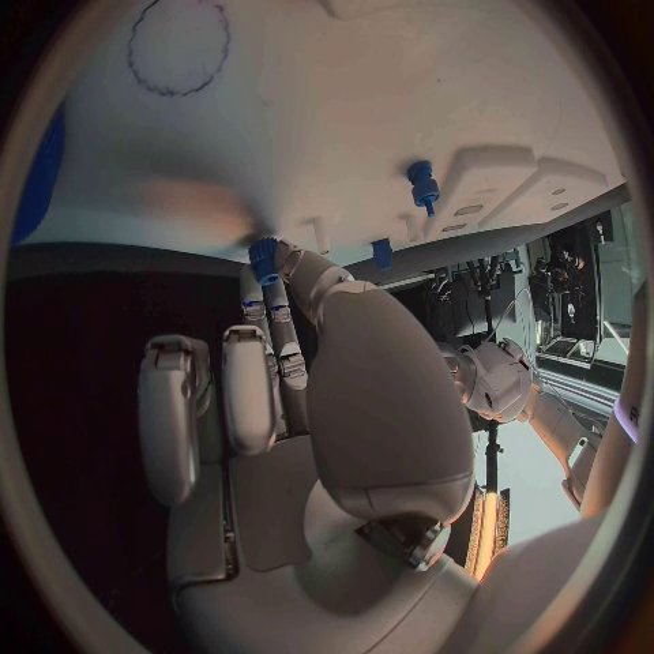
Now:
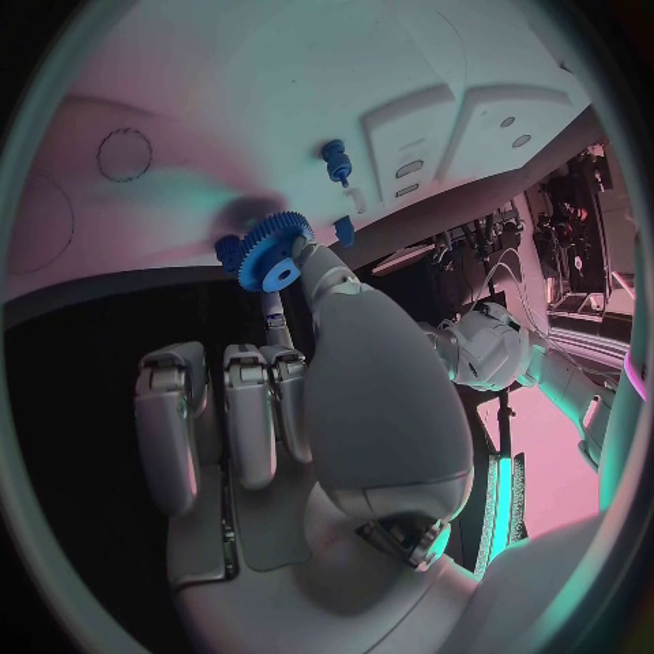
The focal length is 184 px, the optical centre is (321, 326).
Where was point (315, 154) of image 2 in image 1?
[400, 170]
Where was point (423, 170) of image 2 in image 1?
[477, 214]
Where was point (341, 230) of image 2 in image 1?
[379, 252]
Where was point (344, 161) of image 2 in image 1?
[433, 188]
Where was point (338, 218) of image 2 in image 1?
[377, 239]
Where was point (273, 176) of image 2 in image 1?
[352, 176]
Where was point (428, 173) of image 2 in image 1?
[479, 217]
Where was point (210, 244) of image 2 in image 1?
[244, 235]
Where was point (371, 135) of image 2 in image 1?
[463, 173]
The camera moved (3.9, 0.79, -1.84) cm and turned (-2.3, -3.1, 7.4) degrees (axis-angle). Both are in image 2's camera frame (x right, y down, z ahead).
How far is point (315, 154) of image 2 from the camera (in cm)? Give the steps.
Same point in image 1: (400, 170)
Lens distortion: too large to triangulate
Depth ~ 8.7 cm
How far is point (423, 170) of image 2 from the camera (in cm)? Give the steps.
Same point in image 1: (477, 214)
Lens distortion: too large to triangulate
Depth ~ 11.7 cm
